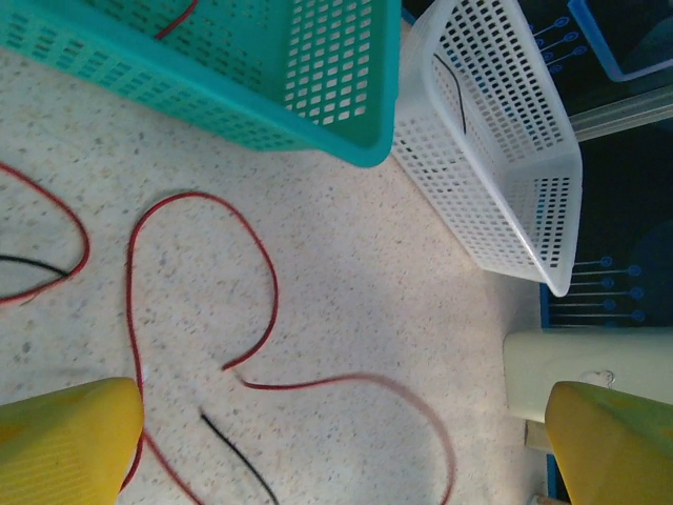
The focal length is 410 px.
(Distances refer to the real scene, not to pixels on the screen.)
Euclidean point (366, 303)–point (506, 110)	37.3 cm
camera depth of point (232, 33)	32.0 cm
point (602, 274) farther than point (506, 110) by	12.2 cm
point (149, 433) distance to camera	25.0 cm
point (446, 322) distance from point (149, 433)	34.6 cm
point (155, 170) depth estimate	27.1 cm
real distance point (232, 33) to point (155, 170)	13.4 cm
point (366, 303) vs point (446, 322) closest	point (366, 303)
